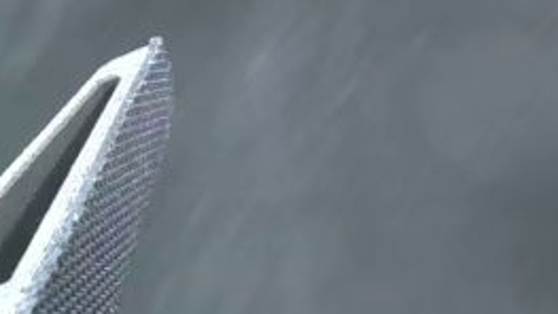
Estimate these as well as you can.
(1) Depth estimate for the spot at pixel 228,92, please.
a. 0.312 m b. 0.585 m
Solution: a. 0.312 m
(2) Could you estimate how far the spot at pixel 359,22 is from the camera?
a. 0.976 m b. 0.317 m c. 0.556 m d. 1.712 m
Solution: b. 0.317 m
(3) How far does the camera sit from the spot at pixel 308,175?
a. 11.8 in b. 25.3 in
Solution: a. 11.8 in
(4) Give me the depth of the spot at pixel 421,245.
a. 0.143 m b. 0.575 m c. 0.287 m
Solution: c. 0.287 m
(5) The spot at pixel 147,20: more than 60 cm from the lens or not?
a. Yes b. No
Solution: b. No
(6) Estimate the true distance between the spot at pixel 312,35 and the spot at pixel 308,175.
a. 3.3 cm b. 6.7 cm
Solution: b. 6.7 cm
